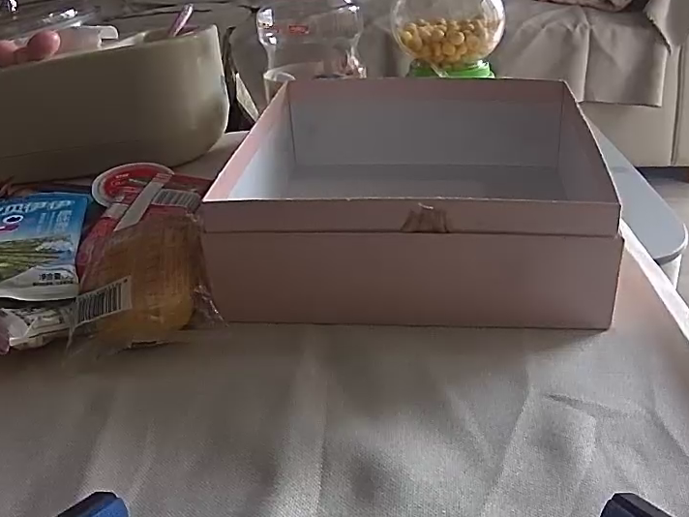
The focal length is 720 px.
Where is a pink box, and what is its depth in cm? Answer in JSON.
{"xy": [467, 203], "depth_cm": 32.1}
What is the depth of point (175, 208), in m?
0.454
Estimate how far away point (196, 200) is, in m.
0.468
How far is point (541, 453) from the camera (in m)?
0.276
